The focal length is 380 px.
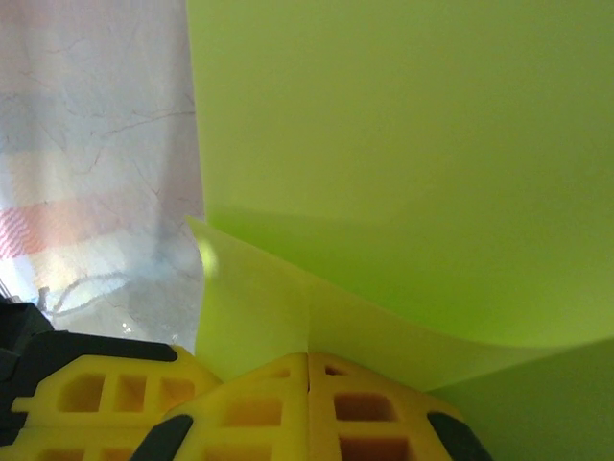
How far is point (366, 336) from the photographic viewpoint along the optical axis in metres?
0.076

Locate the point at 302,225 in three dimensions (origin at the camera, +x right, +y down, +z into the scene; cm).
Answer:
(0.0, -0.1, 8.3)

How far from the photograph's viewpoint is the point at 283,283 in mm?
89

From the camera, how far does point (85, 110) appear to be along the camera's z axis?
14.7 centimetres

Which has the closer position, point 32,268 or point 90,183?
point 90,183

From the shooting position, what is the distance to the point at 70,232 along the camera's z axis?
20.2 centimetres

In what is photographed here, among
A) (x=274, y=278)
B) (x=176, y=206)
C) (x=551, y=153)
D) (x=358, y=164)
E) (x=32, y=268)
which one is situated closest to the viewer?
(x=551, y=153)

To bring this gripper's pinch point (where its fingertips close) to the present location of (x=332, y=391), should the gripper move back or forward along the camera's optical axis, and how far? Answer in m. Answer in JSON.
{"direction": "back", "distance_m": 0.022}

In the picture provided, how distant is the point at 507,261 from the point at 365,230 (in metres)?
0.025

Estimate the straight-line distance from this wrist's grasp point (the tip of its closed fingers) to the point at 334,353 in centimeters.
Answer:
1.3

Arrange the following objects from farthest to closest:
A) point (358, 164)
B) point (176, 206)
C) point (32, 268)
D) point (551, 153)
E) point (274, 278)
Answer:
point (32, 268) > point (176, 206) > point (274, 278) > point (358, 164) > point (551, 153)

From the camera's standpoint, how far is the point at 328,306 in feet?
0.265

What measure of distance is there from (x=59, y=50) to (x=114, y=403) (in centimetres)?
13.7

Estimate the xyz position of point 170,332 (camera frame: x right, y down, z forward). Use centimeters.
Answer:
(-5.2, 4.0, 14.8)

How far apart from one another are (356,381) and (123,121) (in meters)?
0.113

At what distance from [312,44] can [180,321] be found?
0.352 feet

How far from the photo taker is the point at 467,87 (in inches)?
2.15

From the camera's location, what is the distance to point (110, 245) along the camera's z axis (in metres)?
0.167

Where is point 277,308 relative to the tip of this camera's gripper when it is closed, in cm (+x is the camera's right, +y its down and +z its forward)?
(-0.8, -1.6, 0.1)

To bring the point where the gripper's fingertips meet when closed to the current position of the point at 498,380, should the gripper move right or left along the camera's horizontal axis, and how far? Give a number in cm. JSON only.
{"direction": "right", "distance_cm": 3.0}

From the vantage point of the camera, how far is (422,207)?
6.4 cm

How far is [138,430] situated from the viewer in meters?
0.094

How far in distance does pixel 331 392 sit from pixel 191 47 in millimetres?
86

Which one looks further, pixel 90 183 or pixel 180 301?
pixel 90 183

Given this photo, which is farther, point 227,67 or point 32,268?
point 32,268

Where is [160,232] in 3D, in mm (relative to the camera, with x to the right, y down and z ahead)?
(-49, 0, 131)

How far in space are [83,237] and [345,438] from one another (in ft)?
0.584
